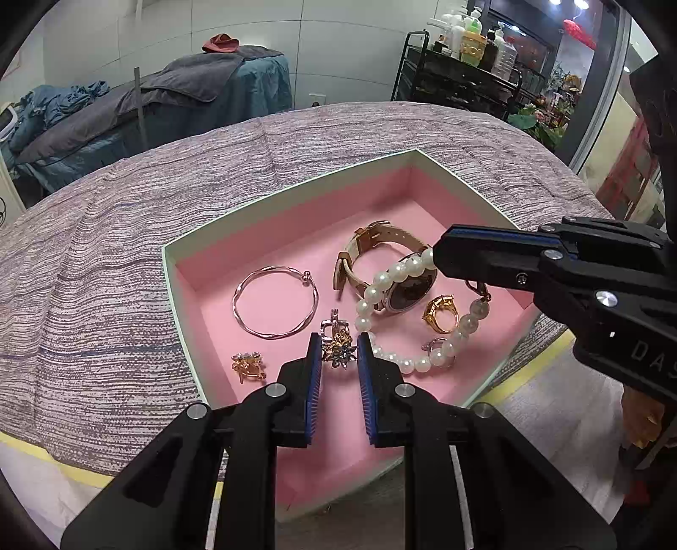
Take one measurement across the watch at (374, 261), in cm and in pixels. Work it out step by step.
Real span ≈ 6.0 cm
Opposite edges: (345, 247), (430, 289)
Span in pixels = √((430 - 345)² + (289 - 247)²) = 95 px
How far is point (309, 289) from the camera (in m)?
0.167
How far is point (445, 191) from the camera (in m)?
0.182
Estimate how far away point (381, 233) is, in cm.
18.0
